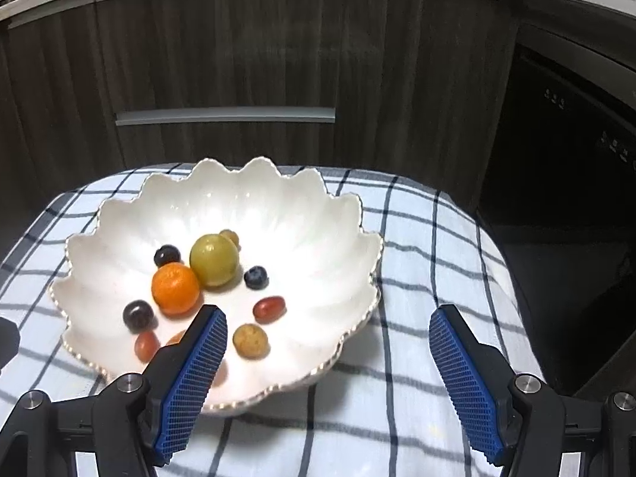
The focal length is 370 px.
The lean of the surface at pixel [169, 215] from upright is 38°.
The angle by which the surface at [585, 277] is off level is 89°.
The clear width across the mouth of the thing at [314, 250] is 27 cm.
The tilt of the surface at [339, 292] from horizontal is 43°.
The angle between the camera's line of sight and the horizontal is 41°.
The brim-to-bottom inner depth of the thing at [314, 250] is 6 cm.
